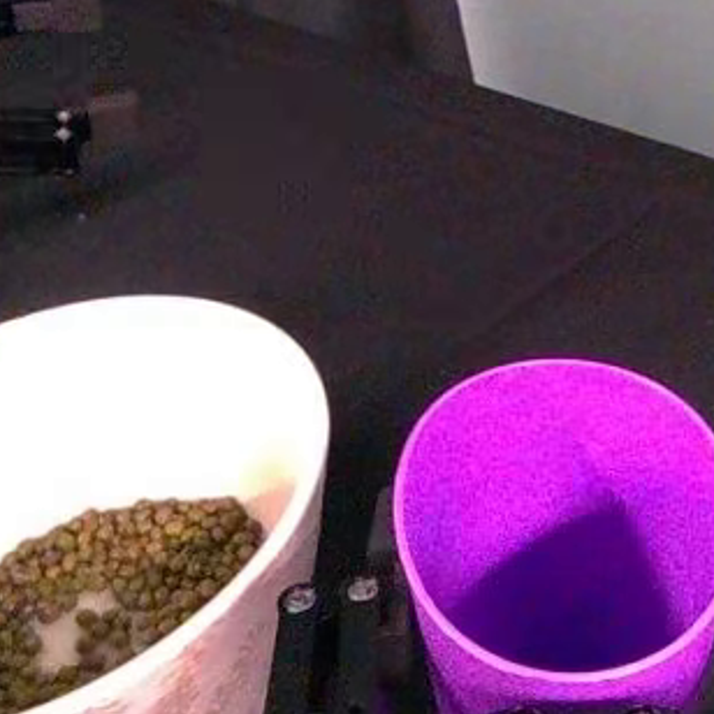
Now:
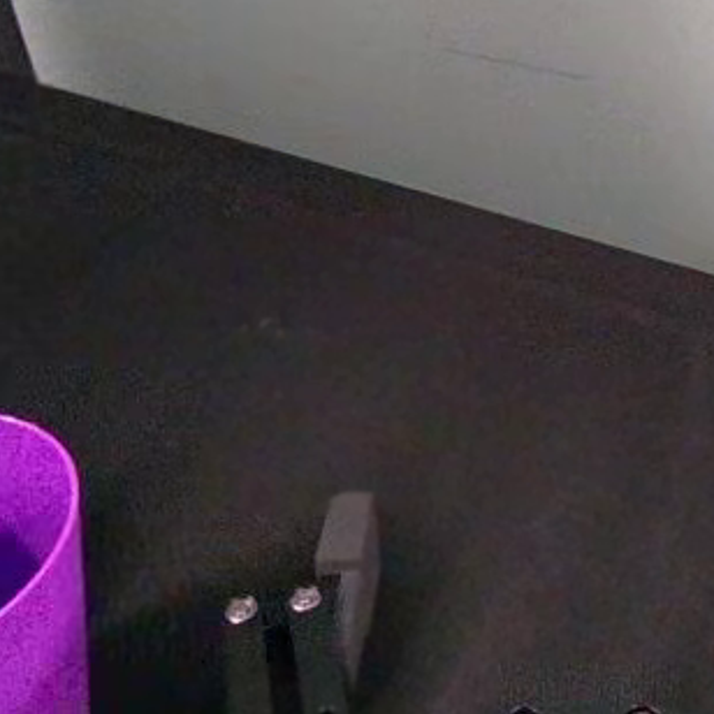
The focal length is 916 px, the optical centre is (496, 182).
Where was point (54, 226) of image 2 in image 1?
[545, 240]
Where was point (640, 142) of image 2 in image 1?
out of view
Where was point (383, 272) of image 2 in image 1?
out of view
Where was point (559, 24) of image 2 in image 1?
out of view
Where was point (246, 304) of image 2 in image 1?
out of view
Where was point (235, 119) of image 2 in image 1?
[658, 129]
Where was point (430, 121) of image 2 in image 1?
out of view
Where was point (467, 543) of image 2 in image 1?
out of view
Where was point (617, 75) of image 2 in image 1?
out of view
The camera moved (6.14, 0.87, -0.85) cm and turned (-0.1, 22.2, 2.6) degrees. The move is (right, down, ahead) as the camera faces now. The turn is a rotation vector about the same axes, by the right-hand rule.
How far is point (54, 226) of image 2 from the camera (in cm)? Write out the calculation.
In image 1: (545, 240)
Lens distortion: small
Corrected for the turn = (545, 240) rotated by (0.1, -22.2, -2.6) degrees = (181, 248)
Disparity in x = 181 − 54 = 127 px
Pixels from centre = 181 − 496 = -315 px
Depth = (focal length × move right − pixels from centre × move ahead) ÷ disparity = (916 × 6.14 − (-315) × (-0.85)) ÷ 127 = (5624.24 − 267.75) ÷ 127 = 5356.49 ÷ 127 = 42.2 cm
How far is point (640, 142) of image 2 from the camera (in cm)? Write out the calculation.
In image 1: out of view, so can't triangulate
Depth ≈ 72.9 cm
